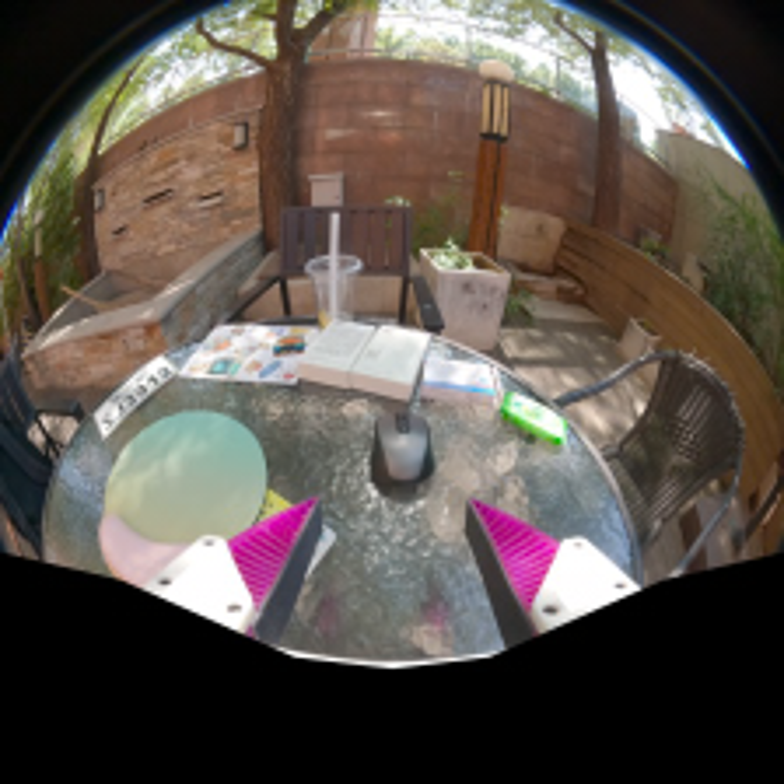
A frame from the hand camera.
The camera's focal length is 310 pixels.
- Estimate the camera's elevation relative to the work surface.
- 25.7 cm.
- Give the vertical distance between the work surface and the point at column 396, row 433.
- 3.1 cm.
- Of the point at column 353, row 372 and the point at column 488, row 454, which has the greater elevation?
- The point at column 353, row 372.
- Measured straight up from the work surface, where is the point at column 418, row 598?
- 0.0 cm.
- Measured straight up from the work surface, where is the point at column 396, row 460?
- 2.8 cm.
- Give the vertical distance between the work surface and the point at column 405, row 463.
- 2.7 cm.
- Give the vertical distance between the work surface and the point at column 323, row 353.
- 2.5 cm.
